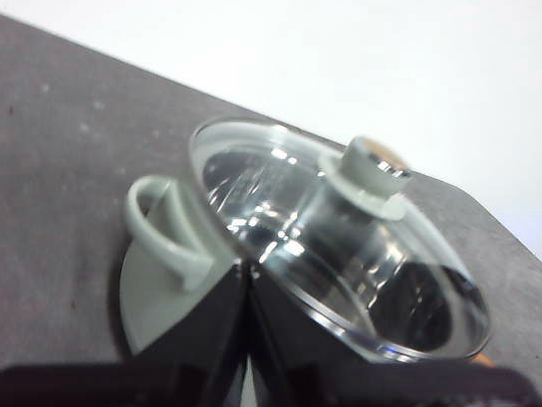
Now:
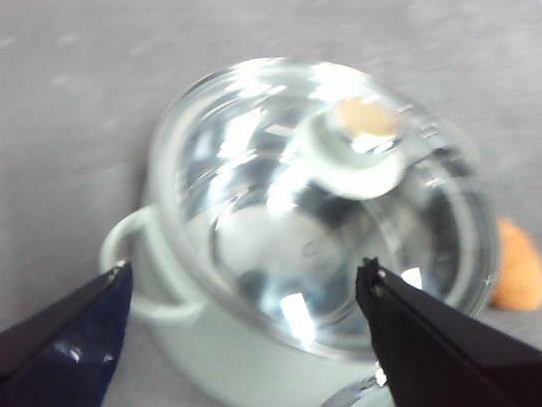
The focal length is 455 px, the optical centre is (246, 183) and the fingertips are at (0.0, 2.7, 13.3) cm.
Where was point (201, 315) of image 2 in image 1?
[208, 271]
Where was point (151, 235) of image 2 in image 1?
[174, 197]
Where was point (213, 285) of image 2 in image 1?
[233, 238]
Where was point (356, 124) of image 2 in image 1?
[379, 153]
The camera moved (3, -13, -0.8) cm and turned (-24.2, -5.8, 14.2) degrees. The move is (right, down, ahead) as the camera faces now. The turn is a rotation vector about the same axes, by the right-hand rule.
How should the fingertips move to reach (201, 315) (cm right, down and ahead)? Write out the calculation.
Match in image 1: (208, 271)
Lens distortion: small
Corrected for the turn = (208, 271) rotated by (24.2, 5.8, -14.2) degrees = (253, 79)
Shift in y = 79 − 315 = -236 px
Pixels from centre = 79 − 183 = -104 px
Depth = (focal length × move down − pixels from centre × move ahead) ÷ shift = (455 × (-13) − (-104) × (-0.8)) ÷ (-236) = (-5915 − 83.2) ÷ (-236) = -5998.2 ÷ (-236) = 25.4 cm
Right of the camera = (x − centre x) × depth ÷ focal length = (201 − 246) × 25.4 ÷ 455 = -2.5 cm
Down from the camera = (y − centre y) × depth ÷ focal length = (315 − 183) × 25.4 ÷ 455 = 7.4 cm
From the fingertips = (right, down, depth) − fingertips = (-2.5, 7.4, 25.4) − (0.0, 2.7, 13.3) = (-2.5, 4.7, 12.1) cm
Between the fingers? no
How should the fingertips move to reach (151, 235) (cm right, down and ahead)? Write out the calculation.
Match in image 1: (174, 197)
Lens distortion: small
Corrected for the turn = (174, 197) rotated by (24.2, 5.8, -14.2) degrees = (198, 11)
Shift in y = 11 − 235 = -224 px
Pixels from centre = 11 − 183 = -172 px
Depth = (focal length × move down − pixels from centre × move ahead) ÷ shift = (455 × (-13) − (-172) × (-0.8)) ÷ (-224) = (-5915 − 137.6) ÷ (-224) = -6052.6 ÷ (-224) = 27.0 cm
Right of the camera = (x − centre x) × depth ÷ focal length = (151 − 246) × 27.0 ÷ 455 = -5.6 cm
Down from the camera = (y − centre y) × depth ÷ focal length = (235 − 183) × 27.0 ÷ 455 = 3.1 cm
From the fingertips = (right, down, depth) − fingertips = (-5.6, 3.1, 27.0) − (0.0, 2.7, 13.3) = (-5.6, 0.4, 13.7) cm
Between the fingers? no
